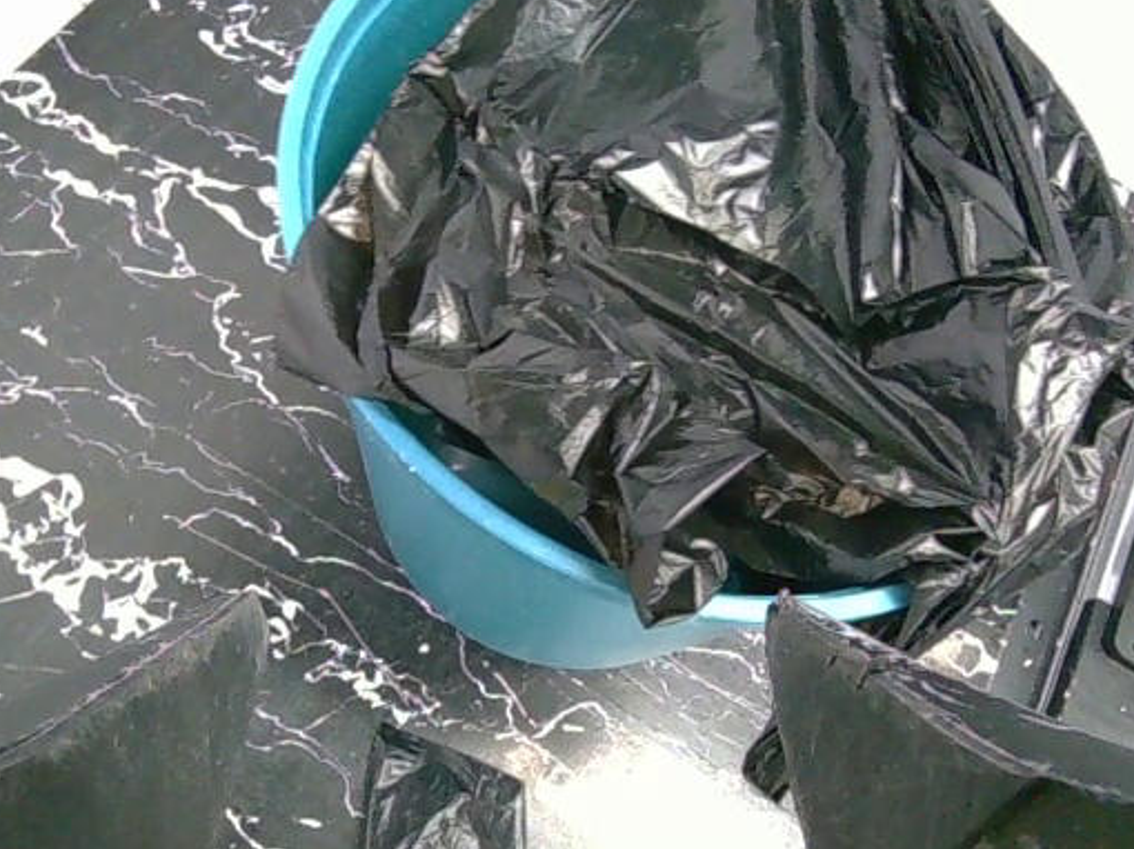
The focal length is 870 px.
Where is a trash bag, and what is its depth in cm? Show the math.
Location: (754, 252)
Edges: (441, 44), (1095, 506)
Size in pixels = √((1095 - 441)² + (506 - 44)²) = 801 px
Actual size ≈ 21.5 cm
Distance = focal length × actual size / size in pixels = 870 × 21.5 / 801 = 23.4 cm
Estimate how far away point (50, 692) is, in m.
0.099
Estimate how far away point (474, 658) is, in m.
0.464
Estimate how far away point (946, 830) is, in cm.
8.6
